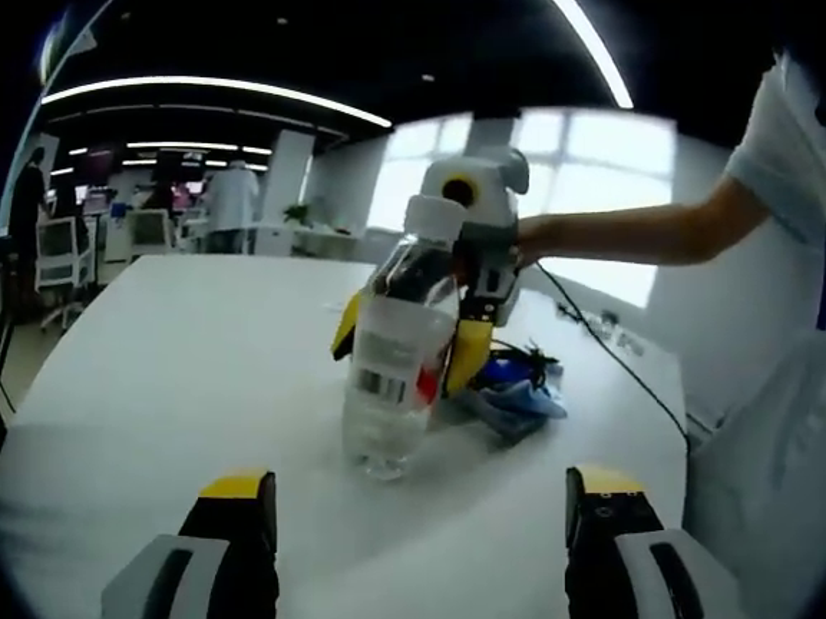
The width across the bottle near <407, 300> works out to 2.0 inches.
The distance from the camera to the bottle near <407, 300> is 5.9 inches.
